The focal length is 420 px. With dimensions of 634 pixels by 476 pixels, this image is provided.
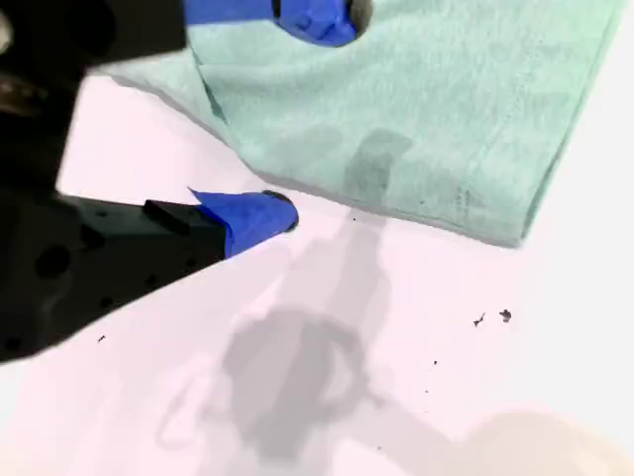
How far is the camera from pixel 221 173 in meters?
0.209

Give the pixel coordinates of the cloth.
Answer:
(446, 109)

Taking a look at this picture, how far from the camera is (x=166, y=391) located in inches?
7.35
